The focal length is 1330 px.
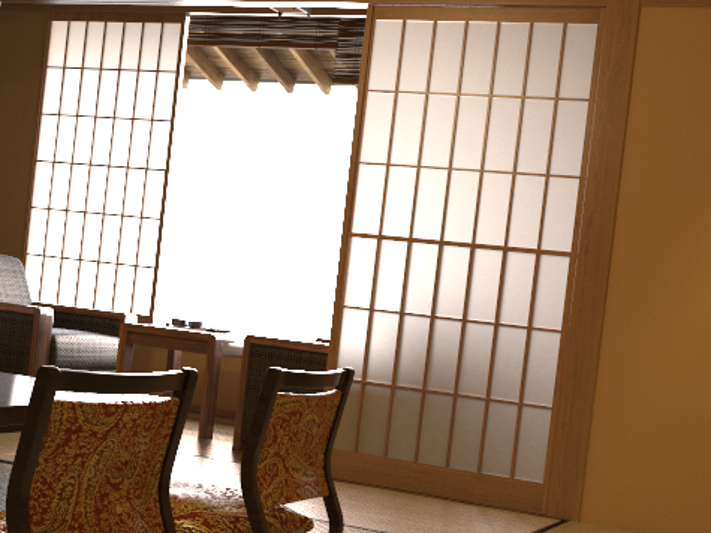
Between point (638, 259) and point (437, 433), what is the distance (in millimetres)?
2941

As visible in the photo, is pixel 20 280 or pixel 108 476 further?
pixel 20 280

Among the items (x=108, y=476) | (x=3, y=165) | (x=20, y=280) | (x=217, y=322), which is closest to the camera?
(x=108, y=476)

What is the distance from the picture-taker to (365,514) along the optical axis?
4.57m

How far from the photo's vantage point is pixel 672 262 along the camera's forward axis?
193 inches

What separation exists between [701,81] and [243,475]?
254 centimetres

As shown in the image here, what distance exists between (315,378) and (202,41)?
472cm

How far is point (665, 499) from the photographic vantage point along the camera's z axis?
4.84 m

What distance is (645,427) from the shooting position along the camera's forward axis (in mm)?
4888

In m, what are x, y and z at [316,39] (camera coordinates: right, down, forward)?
(-0.22, -1.26, 7.49)

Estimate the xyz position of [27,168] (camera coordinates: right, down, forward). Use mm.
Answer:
(-2010, -598, 8157)

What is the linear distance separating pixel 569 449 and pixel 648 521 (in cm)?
39

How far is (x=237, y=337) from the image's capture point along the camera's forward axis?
6.46 m

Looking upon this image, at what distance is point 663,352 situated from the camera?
4.88m

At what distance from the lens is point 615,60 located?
5.02 m

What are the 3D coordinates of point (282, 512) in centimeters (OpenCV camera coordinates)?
(-20, 68, 364)

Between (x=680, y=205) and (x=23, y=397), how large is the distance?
8.22 feet

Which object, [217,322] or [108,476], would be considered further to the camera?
[217,322]

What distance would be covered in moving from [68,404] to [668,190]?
299cm

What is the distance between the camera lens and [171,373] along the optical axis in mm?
2773

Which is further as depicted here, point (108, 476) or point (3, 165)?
point (3, 165)

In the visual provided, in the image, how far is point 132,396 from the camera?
414 cm

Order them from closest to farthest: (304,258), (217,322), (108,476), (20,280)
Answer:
(108,476) → (20,280) → (217,322) → (304,258)
